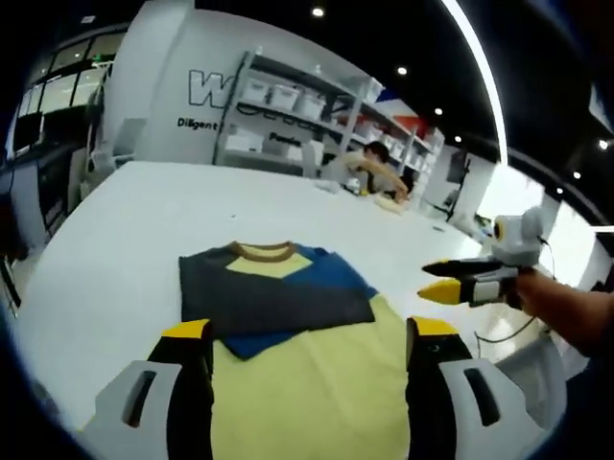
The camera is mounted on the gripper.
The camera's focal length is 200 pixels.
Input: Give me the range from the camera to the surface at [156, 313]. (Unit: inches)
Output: 7.5 in.
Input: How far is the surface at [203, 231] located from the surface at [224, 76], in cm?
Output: 249.4 cm.
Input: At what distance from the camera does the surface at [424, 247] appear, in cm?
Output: 75.5 cm.
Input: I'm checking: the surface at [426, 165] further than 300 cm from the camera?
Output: Yes.
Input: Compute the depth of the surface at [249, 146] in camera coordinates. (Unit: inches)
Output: 83.4 in.
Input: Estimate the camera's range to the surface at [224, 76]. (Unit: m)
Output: 1.805 m.
